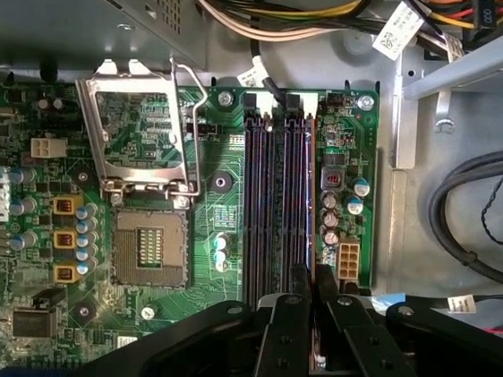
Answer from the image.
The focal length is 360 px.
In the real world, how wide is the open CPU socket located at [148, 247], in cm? approx. 4.0 centimetres
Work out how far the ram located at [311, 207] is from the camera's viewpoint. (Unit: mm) approx. 174 millimetres
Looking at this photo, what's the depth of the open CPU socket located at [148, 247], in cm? approx. 19.0 centimetres
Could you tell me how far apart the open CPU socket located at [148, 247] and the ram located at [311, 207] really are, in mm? approx. 91 millimetres
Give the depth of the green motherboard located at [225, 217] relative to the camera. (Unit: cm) approx. 18.9 centimetres
